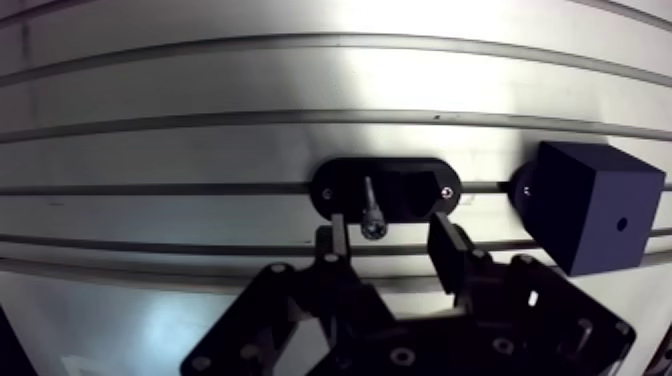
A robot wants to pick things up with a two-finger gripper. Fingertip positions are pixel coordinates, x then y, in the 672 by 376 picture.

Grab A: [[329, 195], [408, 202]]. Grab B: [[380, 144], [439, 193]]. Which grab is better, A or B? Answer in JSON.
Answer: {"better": "A", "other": "misses"}

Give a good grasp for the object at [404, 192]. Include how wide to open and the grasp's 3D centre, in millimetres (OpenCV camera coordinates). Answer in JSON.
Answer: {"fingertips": [[369, 246], [374, 158]], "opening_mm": 61, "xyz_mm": [32, 8, 242]}

